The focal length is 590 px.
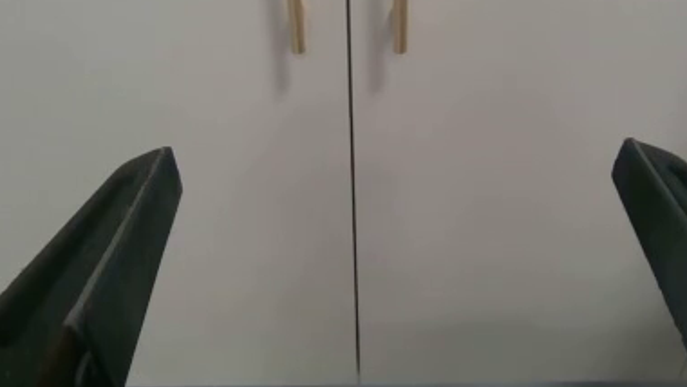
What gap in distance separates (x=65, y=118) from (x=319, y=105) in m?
0.231

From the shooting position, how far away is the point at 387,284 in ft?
2.126

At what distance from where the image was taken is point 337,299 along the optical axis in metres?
0.662

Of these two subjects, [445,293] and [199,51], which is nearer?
[199,51]

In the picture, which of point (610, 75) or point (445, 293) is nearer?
point (610, 75)

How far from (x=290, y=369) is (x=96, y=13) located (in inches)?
18.39

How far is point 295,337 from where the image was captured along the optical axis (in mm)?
698

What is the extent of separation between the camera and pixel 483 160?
552mm

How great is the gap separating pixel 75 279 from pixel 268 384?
70.1 cm

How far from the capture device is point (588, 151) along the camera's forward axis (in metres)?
0.545

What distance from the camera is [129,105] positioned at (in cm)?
52.5

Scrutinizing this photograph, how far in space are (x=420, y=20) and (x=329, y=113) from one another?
11.4cm

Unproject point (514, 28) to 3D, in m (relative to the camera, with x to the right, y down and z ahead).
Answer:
(0.143, -0.137, 0.478)

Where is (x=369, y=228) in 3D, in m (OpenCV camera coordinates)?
(0.029, 0.036, 0.603)

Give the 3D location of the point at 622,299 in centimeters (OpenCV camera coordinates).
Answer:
(32.2, 12.1, 65.6)

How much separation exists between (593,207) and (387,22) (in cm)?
28.6

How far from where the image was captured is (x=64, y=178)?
0.571m

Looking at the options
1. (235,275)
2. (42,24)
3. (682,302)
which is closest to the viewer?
(682,302)

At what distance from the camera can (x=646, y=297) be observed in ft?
2.141

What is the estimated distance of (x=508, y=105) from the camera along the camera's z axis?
0.519 m

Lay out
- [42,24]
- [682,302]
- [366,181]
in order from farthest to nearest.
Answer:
[366,181]
[42,24]
[682,302]

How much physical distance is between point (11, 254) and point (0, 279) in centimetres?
4.5

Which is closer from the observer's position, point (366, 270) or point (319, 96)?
point (319, 96)
